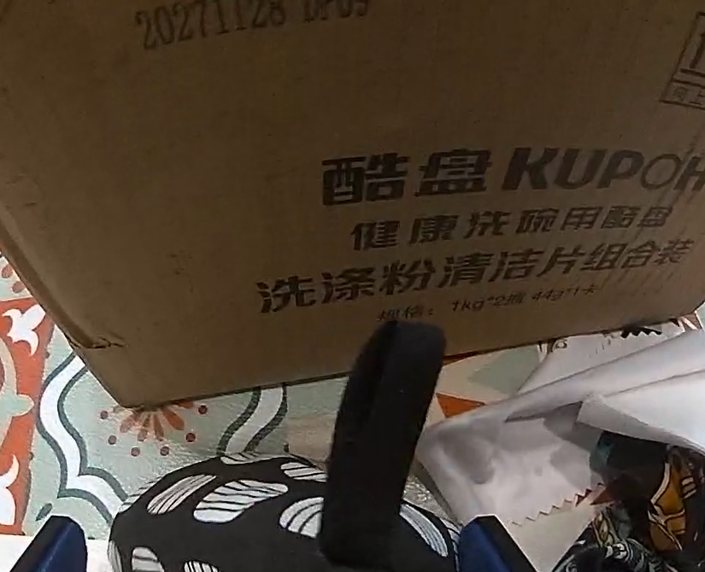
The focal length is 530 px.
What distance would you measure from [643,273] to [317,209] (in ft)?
0.375

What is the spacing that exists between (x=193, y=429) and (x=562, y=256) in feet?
0.413

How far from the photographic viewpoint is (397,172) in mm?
100

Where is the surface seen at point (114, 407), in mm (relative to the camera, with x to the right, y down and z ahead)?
(-82, 41, 165)

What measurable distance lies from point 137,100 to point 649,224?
0.129 meters

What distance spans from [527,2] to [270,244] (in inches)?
2.75

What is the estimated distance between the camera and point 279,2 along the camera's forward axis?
6.6 centimetres

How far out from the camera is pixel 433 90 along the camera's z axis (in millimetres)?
85

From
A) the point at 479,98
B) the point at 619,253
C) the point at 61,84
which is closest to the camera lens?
the point at 61,84

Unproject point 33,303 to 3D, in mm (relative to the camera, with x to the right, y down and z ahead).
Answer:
(-131, 3, 190)

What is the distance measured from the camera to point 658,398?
137 millimetres

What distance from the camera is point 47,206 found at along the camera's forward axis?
83 mm

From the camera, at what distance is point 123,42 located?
64mm

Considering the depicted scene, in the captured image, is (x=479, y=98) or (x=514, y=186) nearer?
(x=479, y=98)

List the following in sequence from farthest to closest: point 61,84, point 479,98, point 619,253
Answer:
point 619,253
point 479,98
point 61,84

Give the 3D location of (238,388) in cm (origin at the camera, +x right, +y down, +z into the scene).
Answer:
(-3.6, 3.3, 16.3)

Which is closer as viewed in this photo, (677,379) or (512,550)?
(512,550)

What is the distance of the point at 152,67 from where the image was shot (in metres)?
0.069

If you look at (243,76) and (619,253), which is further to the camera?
(619,253)

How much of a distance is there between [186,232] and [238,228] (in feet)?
0.034

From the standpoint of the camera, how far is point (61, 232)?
9.0cm

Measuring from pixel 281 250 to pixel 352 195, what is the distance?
0.020m

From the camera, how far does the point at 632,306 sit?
173 millimetres
